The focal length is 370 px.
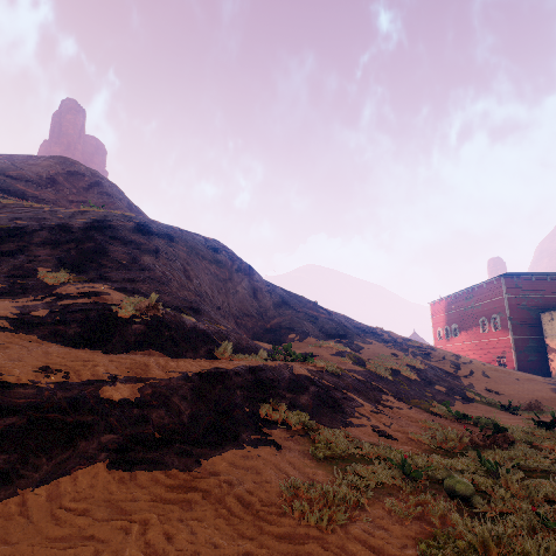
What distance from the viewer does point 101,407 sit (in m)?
5.00

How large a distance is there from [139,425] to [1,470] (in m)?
1.70

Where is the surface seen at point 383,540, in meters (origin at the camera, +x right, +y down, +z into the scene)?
(1.00, 2.54, 3.69)

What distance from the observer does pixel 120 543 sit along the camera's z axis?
120 inches

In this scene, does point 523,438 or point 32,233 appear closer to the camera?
point 523,438

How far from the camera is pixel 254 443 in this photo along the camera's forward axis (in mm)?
5937

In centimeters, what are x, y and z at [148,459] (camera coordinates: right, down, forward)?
(-165, 230, 462)

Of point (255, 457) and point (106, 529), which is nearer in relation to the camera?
point (106, 529)

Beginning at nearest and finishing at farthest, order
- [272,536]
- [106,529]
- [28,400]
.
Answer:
[106,529], [272,536], [28,400]

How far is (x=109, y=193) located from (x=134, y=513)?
3440 cm

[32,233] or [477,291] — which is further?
[477,291]

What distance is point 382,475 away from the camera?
17.6ft

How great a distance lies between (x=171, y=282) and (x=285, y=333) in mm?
7690

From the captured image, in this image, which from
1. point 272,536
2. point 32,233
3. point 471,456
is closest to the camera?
point 272,536

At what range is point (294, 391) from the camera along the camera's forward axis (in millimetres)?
8236

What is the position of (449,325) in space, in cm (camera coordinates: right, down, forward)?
(2154, 607, 4917)

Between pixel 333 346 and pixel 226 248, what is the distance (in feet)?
37.0

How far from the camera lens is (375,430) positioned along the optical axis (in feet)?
26.0

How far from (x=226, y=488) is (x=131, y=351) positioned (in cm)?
488

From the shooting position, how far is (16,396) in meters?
4.46

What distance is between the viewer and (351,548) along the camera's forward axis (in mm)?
3495

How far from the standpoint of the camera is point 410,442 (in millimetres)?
7893

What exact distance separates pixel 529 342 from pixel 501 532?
40.6 meters
